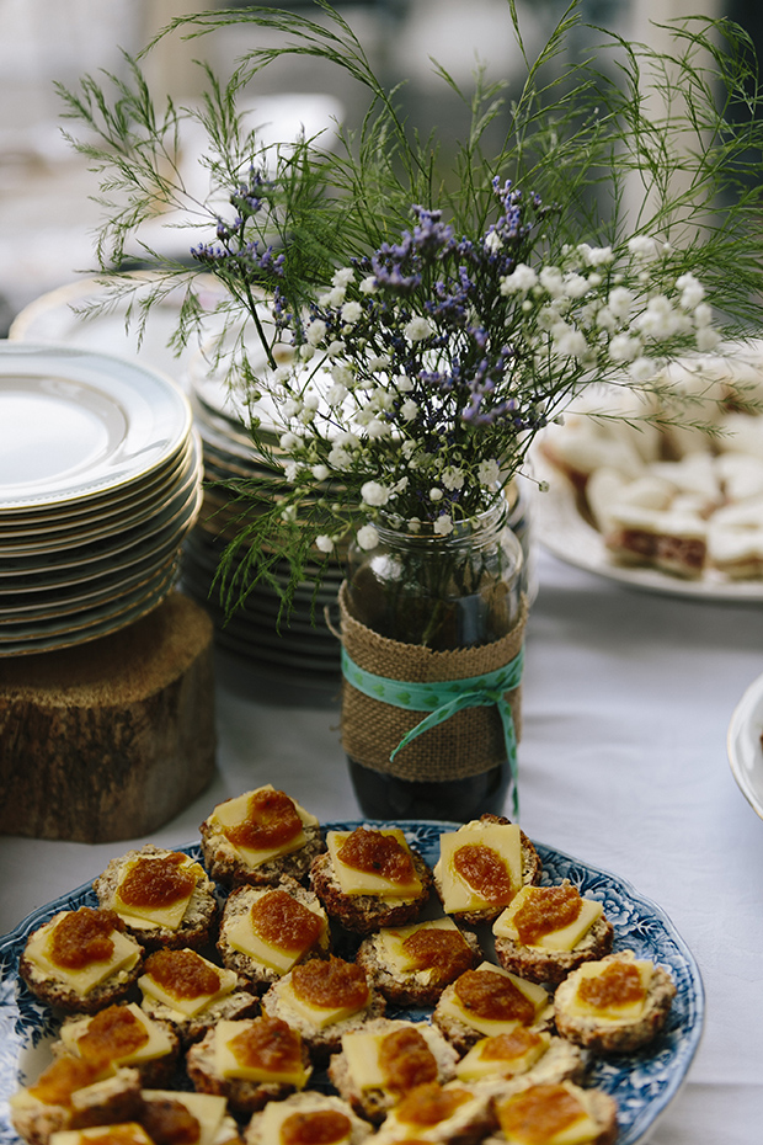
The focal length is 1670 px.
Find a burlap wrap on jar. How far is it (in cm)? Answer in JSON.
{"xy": [394, 722], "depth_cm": 91.0}
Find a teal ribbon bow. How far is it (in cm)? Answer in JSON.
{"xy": [446, 701], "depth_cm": 89.8}
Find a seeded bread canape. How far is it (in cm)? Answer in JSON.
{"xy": [389, 1064], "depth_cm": 76.2}
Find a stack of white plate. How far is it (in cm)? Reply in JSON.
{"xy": [217, 528], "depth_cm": 105.6}
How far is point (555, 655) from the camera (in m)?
1.137
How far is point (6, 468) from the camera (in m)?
0.935
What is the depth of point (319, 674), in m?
1.069
